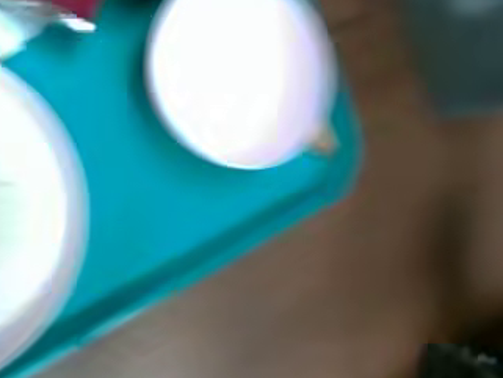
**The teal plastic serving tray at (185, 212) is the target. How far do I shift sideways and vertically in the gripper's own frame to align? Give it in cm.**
right by 0.4 centimeters, down by 9.9 centimeters

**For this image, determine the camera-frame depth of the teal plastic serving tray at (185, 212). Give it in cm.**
33.9 centimeters

